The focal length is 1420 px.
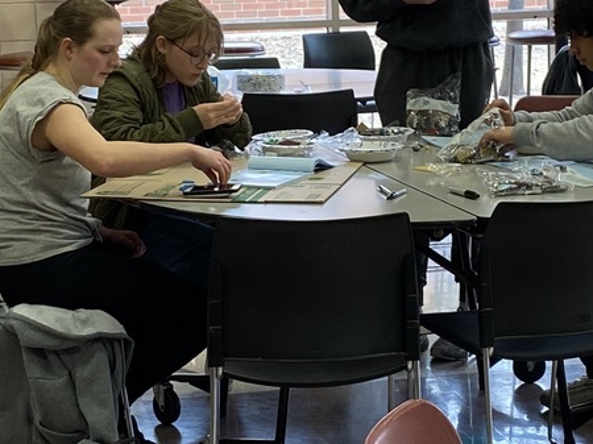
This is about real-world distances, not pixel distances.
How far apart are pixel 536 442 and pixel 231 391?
1.04 meters

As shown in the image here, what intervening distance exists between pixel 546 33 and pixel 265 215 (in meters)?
5.56

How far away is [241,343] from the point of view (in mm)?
3157

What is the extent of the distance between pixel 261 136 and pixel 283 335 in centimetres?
121

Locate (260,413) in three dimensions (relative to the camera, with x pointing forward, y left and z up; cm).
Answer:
(431, 11, -57)

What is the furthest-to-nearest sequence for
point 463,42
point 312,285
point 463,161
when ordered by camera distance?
point 463,42, point 463,161, point 312,285

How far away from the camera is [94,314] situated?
356cm

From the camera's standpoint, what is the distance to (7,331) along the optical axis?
3.57 meters

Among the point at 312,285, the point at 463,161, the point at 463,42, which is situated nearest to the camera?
the point at 312,285

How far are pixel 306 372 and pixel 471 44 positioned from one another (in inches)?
73.3

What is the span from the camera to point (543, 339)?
3394mm

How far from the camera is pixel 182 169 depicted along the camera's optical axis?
383 centimetres

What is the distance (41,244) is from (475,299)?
1.63m

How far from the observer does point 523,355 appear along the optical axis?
129 inches

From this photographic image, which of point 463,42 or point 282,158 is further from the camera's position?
point 463,42

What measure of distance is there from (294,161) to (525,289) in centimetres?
86

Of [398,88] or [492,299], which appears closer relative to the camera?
[492,299]

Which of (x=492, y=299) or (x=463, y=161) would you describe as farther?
(x=463, y=161)

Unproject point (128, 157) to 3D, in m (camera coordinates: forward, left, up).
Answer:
(3.48, 0.41, 0.16)

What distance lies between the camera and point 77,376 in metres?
3.60

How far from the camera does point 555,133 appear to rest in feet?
12.3

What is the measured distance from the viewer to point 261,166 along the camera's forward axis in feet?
12.6

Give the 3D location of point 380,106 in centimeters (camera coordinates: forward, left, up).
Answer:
(483, -29, 40)
